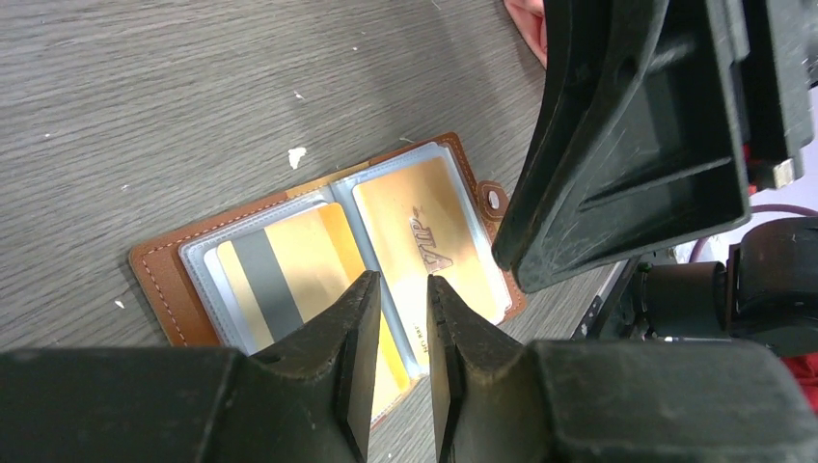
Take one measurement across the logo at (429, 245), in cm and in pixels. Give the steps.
Actual span ≈ 2.9 cm
Opposite edges: (414, 214), (441, 269)
Span in pixels = √((441 - 414)² + (269 - 214)²) = 61 px
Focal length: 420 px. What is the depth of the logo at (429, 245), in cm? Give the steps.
Distance from the camera = focal length · actual span / span in pixels = 420 · 2.9 / 61 = 20.0 cm
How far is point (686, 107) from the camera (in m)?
0.136
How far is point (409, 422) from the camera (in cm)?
19.2
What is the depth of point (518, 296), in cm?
22.7
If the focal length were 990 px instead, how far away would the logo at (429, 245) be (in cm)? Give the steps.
Distance from the camera = focal length · actual span / span in pixels = 990 · 2.9 / 61 = 47.1 cm
